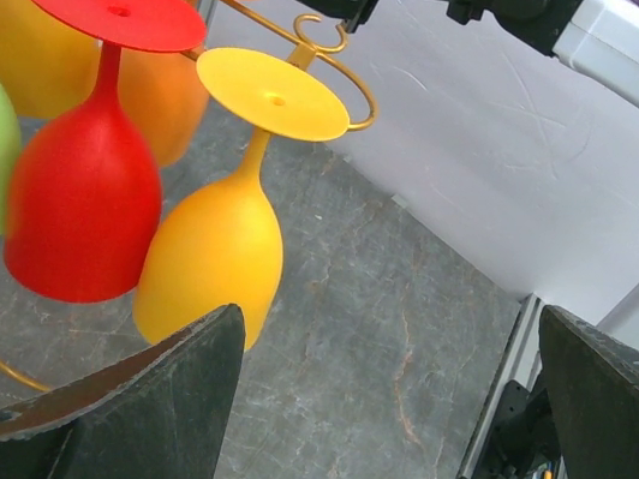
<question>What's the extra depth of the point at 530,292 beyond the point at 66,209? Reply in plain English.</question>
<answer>Roughly 52.8 centimetres.</answer>
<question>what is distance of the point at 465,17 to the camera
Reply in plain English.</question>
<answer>Maybe 40.7 centimetres.</answer>
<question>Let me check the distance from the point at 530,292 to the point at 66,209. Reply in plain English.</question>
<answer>It's about 72.6 centimetres.</answer>
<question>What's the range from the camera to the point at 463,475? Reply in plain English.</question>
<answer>Its depth is about 55.8 centimetres.</answer>
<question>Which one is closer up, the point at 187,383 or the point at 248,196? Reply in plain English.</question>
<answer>I'd say the point at 187,383.</answer>
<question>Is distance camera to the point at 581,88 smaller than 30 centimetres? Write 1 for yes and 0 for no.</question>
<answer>0</answer>
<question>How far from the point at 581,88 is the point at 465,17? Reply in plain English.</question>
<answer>~34.0 centimetres</answer>
